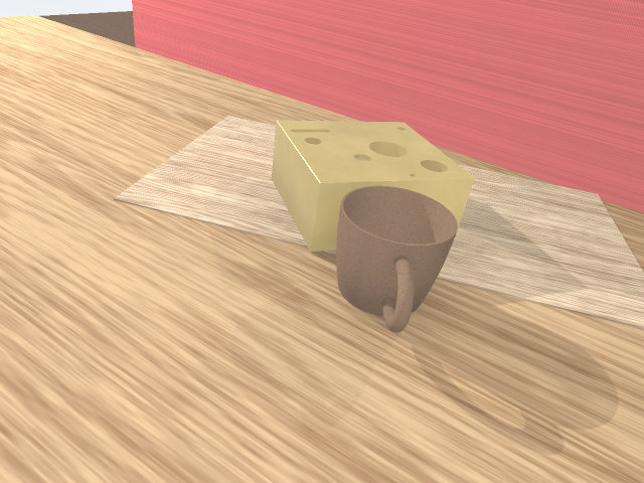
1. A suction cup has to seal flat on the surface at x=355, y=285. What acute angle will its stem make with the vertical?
81 degrees
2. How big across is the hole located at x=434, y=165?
0.025m
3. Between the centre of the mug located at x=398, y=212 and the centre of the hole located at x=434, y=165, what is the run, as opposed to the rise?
0.113m
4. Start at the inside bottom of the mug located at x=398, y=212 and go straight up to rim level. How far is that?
0.066m
